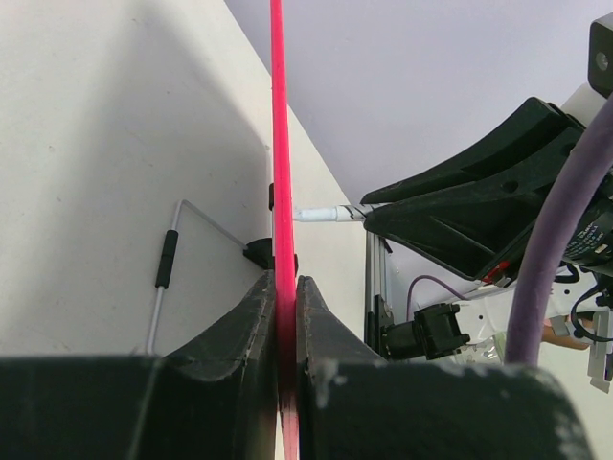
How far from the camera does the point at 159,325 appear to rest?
1.037 ft

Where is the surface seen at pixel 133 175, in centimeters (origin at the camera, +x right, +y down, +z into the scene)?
(-14.6, -4.6, 34.8)

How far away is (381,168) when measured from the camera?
857 mm

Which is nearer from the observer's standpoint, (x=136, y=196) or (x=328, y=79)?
(x=136, y=196)

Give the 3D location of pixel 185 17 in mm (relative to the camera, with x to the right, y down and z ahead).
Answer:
(-154, -270, 526)

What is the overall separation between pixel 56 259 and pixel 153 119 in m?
0.186

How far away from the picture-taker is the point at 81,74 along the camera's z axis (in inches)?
13.28

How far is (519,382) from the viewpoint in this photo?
0.033m

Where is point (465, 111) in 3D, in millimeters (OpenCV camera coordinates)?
(295, -220, 772)

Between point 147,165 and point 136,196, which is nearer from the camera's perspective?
point 136,196

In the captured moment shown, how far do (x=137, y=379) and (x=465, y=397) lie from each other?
2.6 cm

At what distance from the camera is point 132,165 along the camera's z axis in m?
0.352

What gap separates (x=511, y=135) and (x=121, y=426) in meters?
0.260

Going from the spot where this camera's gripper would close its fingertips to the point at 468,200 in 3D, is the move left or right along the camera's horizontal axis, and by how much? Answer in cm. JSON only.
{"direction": "right", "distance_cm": 9.6}

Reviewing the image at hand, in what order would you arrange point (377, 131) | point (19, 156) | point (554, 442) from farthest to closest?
point (377, 131), point (19, 156), point (554, 442)

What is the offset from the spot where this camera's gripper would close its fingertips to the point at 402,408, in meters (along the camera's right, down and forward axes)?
(0.013, -0.005, -0.118)

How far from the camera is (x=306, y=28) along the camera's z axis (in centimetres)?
70.8

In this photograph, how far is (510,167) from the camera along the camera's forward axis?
0.797ft

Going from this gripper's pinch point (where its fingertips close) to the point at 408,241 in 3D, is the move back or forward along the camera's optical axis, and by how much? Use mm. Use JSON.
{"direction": "forward", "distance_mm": 99}

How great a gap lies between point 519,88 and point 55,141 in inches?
29.13

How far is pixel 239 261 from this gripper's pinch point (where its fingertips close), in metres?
0.300

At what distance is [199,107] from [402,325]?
0.484m

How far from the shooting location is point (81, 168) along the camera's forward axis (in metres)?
0.305

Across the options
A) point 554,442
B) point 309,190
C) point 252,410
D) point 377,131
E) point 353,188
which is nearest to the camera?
point 554,442

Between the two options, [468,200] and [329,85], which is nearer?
[468,200]

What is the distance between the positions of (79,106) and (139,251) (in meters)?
0.123

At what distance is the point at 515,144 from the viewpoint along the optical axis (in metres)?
0.240
